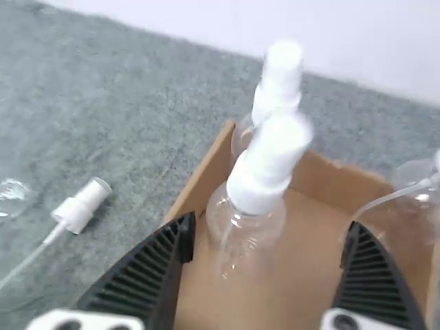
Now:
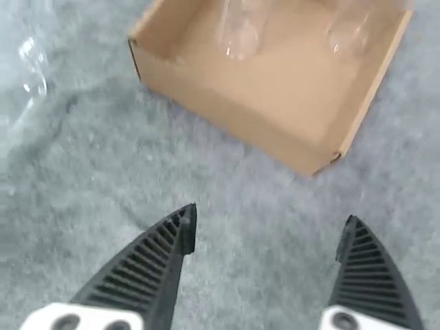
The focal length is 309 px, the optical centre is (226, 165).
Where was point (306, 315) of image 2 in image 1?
out of view
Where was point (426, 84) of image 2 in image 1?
out of view
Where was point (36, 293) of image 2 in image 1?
out of view
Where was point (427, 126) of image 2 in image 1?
out of view
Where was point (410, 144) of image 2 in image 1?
out of view
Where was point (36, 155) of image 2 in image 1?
out of view
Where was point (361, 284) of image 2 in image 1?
on the gripper
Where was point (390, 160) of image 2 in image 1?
out of view
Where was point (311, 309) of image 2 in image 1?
out of view
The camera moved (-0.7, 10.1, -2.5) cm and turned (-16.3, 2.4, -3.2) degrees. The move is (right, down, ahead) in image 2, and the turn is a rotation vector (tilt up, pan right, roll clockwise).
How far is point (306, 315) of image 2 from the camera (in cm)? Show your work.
In image 1: out of view, so can't triangulate
Estimated depth ≈ 20.8 cm
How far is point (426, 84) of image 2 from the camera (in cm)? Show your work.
In image 1: out of view, so can't triangulate
Estimated depth ≈ 26.6 cm
